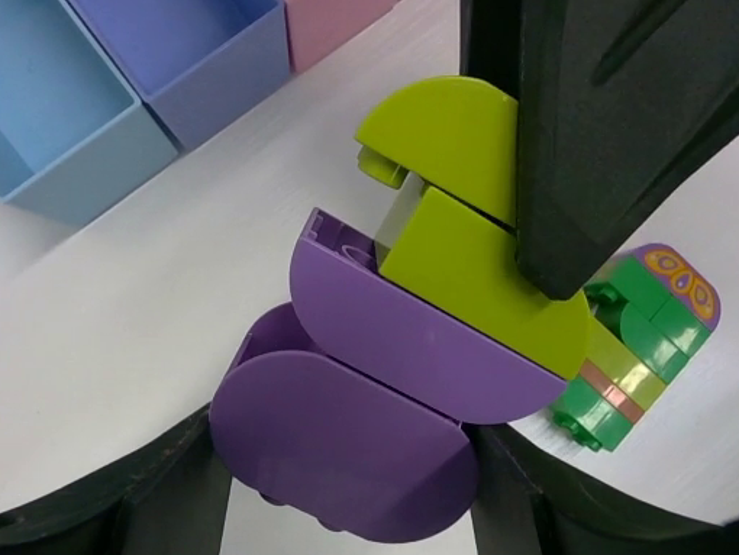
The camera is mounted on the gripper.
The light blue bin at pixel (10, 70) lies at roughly 29.9 cm from the camera.
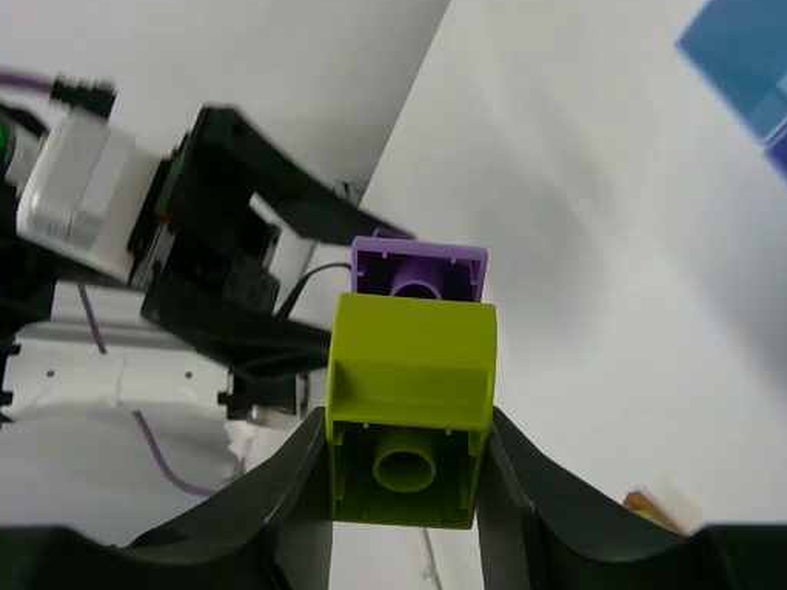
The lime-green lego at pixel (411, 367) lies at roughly 11.5 cm from the camera.
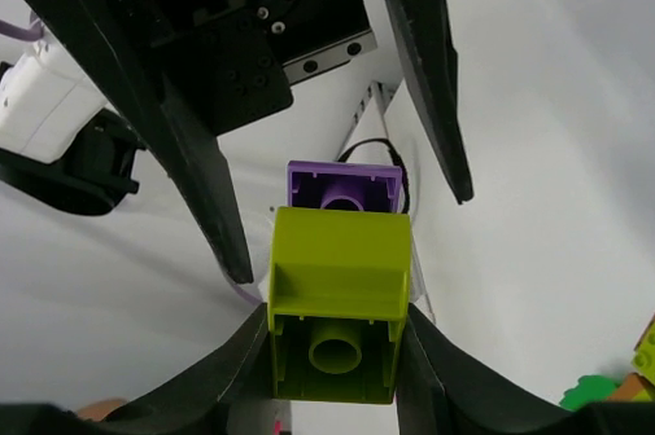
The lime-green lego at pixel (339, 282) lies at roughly 11.7 cm from the camera.
